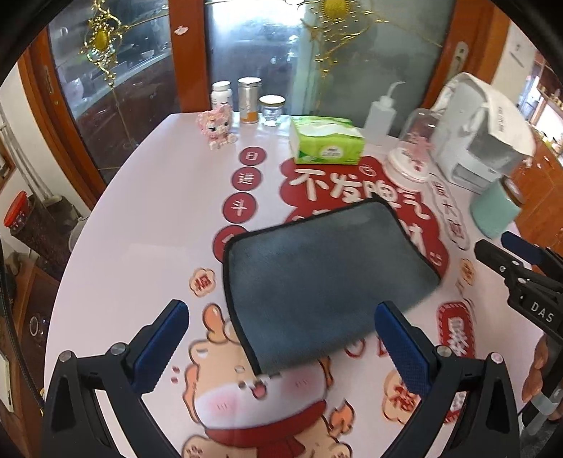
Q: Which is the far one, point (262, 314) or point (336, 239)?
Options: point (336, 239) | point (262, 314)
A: point (336, 239)
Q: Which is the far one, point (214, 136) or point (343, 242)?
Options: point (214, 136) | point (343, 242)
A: point (214, 136)
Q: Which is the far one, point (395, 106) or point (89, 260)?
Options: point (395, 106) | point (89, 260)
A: point (395, 106)
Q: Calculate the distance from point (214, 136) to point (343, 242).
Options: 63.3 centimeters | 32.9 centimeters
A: 32.9 centimeters
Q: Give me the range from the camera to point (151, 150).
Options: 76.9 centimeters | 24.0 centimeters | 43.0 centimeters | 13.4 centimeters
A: 43.0 centimeters
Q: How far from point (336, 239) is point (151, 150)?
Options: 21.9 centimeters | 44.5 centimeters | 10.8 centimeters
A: 44.5 centimeters
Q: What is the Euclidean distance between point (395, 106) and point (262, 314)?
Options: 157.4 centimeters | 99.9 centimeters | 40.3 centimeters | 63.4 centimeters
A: 63.4 centimeters
